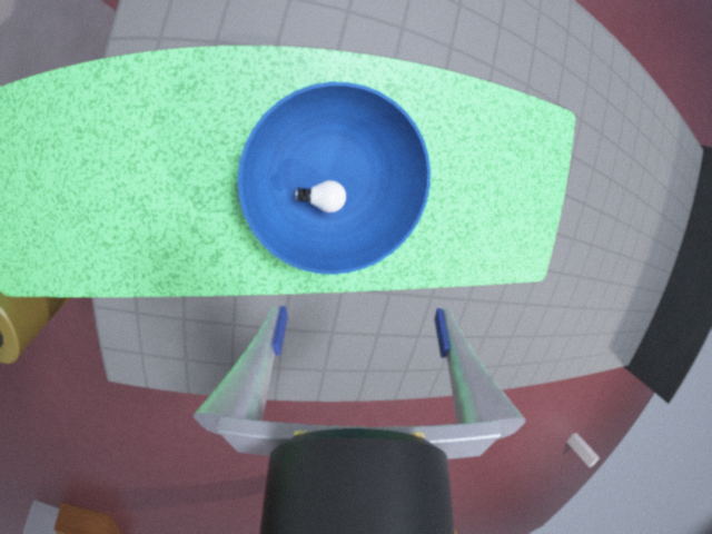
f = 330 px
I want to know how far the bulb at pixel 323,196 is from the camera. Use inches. 9.5in.
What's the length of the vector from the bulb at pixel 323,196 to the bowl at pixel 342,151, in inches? 1.7in.
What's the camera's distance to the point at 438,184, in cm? 28.8cm.
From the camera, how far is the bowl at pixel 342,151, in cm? 25.3cm.
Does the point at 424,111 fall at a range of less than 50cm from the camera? Yes.
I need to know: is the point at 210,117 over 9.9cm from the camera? Yes.
